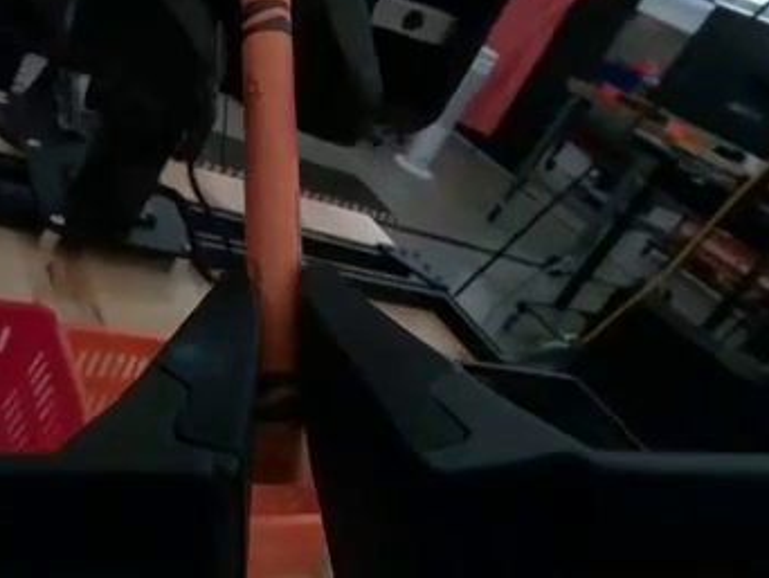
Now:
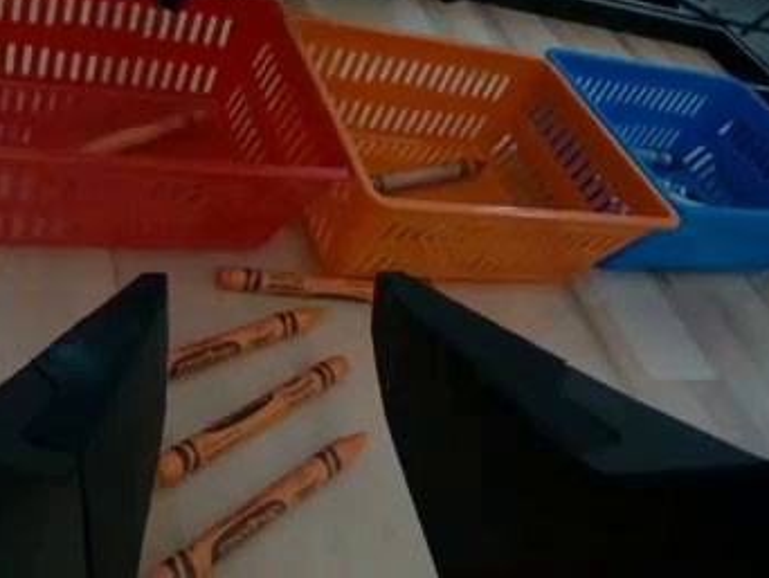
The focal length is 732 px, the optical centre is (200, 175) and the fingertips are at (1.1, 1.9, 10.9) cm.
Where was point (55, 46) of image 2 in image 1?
out of view
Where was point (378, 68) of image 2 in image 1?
[140, 367]
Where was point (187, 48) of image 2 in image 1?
out of view
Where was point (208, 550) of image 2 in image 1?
out of view
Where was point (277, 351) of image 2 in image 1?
out of view
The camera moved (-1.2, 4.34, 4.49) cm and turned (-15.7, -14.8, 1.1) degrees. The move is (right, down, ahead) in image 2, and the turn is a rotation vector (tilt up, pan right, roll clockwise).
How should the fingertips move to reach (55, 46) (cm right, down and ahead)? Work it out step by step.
Match in image 1: out of view, so can't triangulate
Estimated depth: about 31.3 cm
Right of the camera = (x - centre x) * depth / focal length = (55 - 200) * 31.3 / 732 = -6.2 cm
Down from the camera = (y - centre y) * depth / focal length = (46 - 175) * 31.3 / 732 = -5.5 cm
Offset = (right, down, depth) - fingertips = (-6.2, -5.5, 31.3) - (1.1, 1.9, 10.9) = (-7.3, -7.4, 20.4) cm
Would the fingertips close on that exact spot? no
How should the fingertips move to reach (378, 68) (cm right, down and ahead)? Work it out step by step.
Match in image 1: (140, 367)
Lens distortion: small
Corrected for the turn = (140, 367) rotated by (15.7, 14.8, -1.1) degrees = (332, 161)
Shift in y = 161 - 68 = 93 px
Pixels from centre = 161 - 175 = -14 px
Depth = (focal length * move down - pixels from centre * move ahead) / shift = (732 * 4.34 - (-14) * 4.49) / 93 = (3176.88 - (-62.86)) / 93 = 3239.74 / 93 = 34.8 cm
Right of the camera = (x - centre x) * depth / focal length = (378 - 200) * 34.8 / 732 = 8.5 cm
Down from the camera = (y - centre y) * depth / focal length = (68 - 175) * 34.8 / 732 = -5.1 cm
Offset = (right, down, depth) - fingertips = (8.5, -5.1, 34.8) - (1.1, 1.9, 10.9) = (7.4, -7.0, 23.9) cm
Would the fingertips close on that exact spot? no
